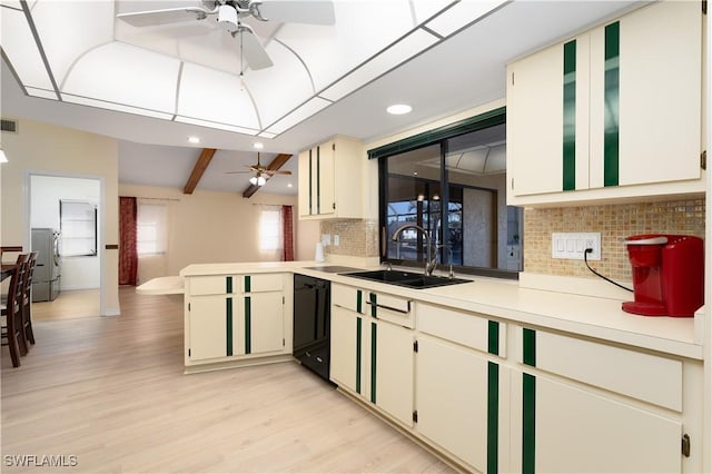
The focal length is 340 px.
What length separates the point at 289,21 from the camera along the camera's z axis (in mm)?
1666

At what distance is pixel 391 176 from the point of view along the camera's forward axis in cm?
345

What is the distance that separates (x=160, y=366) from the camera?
9.93ft

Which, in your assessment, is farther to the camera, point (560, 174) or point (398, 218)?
point (398, 218)

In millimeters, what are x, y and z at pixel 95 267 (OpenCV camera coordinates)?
(-5643, 662, 7262)

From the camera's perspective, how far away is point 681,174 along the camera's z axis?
122cm

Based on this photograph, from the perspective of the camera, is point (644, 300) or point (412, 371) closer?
point (644, 300)

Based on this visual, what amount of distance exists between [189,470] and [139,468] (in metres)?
0.26

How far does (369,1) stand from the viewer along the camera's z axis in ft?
5.69

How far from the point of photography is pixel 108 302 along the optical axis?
486cm

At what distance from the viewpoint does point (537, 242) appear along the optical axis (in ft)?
6.39

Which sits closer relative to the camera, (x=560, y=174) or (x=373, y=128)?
(x=560, y=174)

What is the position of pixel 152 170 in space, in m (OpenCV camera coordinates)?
(-4.15, -1.35, 6.86)

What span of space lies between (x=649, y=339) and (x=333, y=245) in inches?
116

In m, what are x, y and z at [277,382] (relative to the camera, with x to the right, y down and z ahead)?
(-0.64, 1.18, 2.73)

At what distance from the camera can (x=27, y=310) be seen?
362 cm

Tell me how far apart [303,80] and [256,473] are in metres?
2.41

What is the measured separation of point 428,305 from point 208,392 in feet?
6.17

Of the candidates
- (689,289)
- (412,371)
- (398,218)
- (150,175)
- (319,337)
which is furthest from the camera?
(150,175)

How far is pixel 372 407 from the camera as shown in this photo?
7.33 ft

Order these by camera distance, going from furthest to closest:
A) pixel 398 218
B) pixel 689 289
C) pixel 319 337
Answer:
1. pixel 398 218
2. pixel 319 337
3. pixel 689 289

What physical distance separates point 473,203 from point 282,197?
644cm

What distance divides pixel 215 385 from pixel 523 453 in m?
2.24
